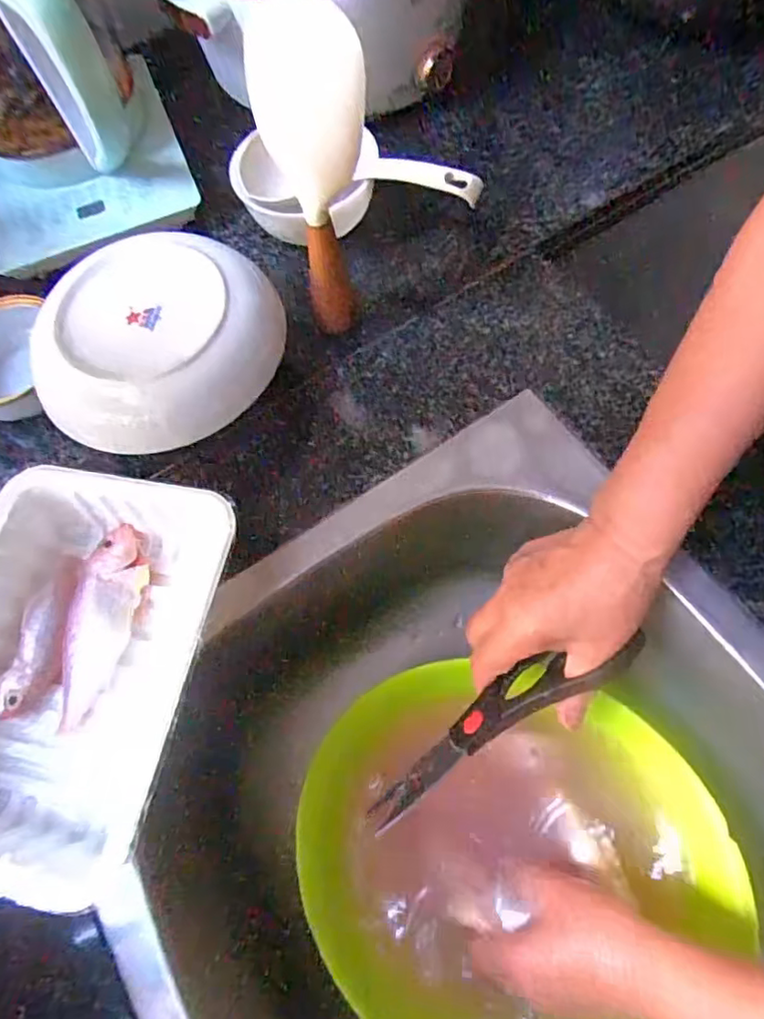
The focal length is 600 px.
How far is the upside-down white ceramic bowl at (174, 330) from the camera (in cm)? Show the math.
Edges: (30, 343), (287, 343)
True size ≈ 17.2 cm
Apparent size = 287 − 30 = 257 px
Distance = focal length × true size ÷ apparent size = 600 × 17.2 ÷ 257 = 40.2 cm
